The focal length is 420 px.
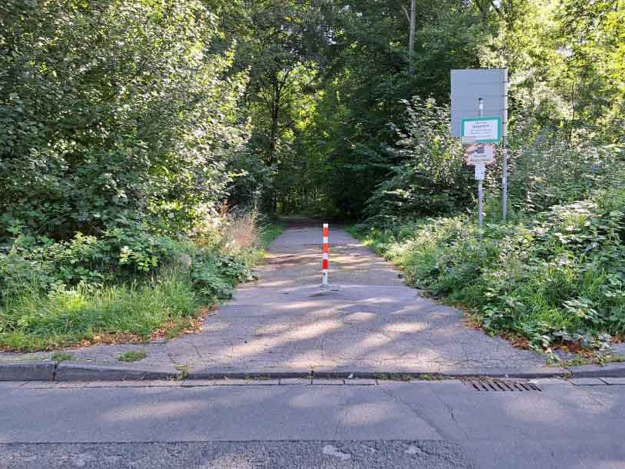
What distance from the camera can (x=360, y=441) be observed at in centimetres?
296

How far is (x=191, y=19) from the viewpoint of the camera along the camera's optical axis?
30.8ft

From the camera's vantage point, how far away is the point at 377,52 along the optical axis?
24.2m

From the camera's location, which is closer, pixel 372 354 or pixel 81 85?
pixel 372 354

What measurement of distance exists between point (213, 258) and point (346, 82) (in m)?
20.9

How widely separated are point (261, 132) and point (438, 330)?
2266 cm

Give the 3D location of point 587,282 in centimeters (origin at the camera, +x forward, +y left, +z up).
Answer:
(556, -372, -65)

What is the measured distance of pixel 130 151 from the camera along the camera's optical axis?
7676 millimetres

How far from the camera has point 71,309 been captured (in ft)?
17.2

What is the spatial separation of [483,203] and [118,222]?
911 centimetres

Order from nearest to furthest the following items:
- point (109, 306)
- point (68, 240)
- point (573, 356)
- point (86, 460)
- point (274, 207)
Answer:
point (86, 460) < point (573, 356) < point (109, 306) < point (68, 240) < point (274, 207)

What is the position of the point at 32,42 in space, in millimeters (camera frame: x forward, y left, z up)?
(7341, 4850, 3324)

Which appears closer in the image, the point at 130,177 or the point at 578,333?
the point at 578,333

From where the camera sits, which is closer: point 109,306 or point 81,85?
point 109,306

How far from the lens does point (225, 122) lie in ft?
34.6

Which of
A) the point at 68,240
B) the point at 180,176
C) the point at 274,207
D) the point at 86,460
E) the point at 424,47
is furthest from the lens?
the point at 274,207

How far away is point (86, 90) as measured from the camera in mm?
7973

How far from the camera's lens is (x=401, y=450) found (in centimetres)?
284

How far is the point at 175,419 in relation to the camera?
10.9 ft

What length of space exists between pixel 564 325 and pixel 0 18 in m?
9.98

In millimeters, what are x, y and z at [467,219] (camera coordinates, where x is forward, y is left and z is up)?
(10754, -4034, 392)

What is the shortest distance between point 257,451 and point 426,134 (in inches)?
510

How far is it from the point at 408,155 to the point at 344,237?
5.03m
